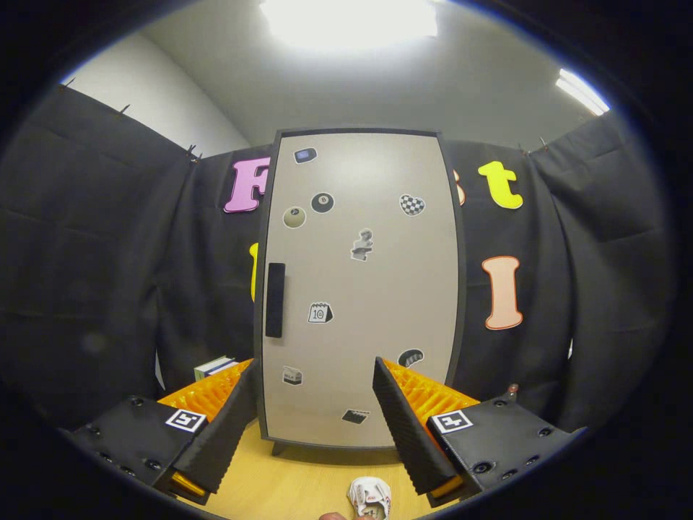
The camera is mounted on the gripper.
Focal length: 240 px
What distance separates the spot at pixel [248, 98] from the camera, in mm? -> roughly 1674 mm
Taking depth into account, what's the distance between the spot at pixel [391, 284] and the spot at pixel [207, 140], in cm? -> roughly 227.5 cm
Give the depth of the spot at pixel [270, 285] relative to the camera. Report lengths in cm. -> roughly 39.4 cm
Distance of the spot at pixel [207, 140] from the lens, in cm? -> roughly 165.6 cm
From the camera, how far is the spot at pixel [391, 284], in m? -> roughly 0.404 m
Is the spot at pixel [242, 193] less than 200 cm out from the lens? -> yes
